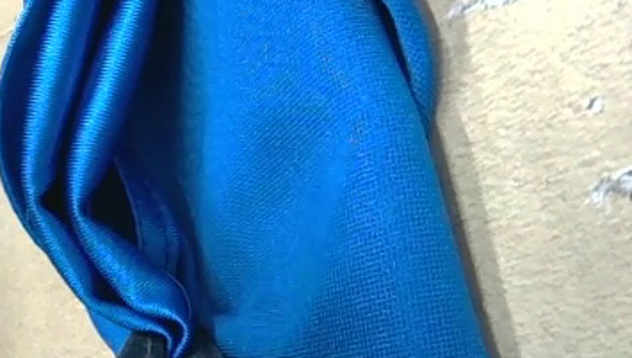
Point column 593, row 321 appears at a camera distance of 10 centimeters.
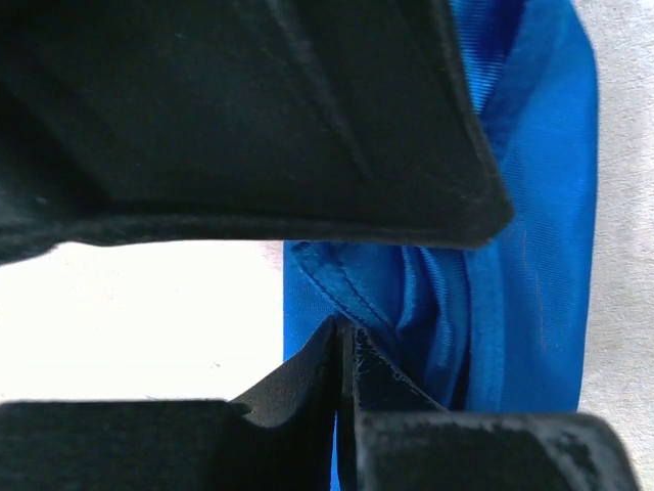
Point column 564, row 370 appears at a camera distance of 12 centimeters.
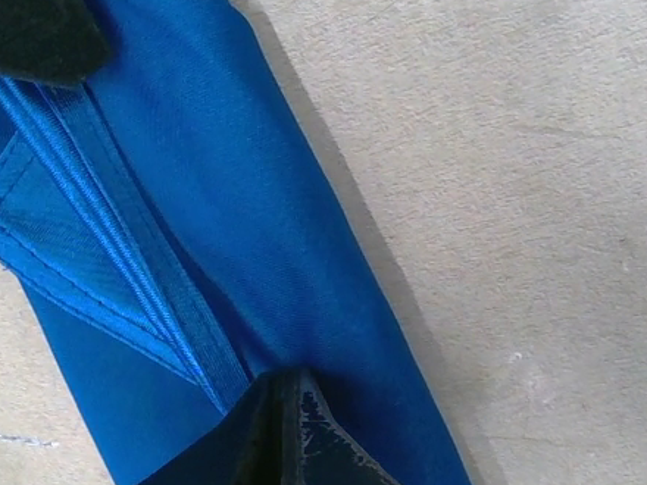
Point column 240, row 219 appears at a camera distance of 14 centimeters.
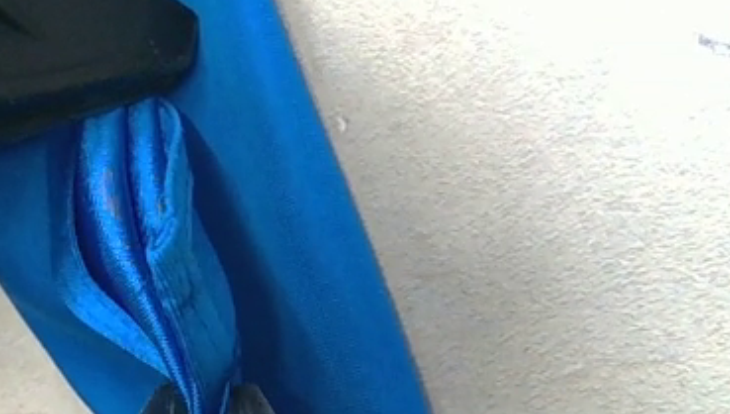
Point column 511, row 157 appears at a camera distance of 15 centimeters.
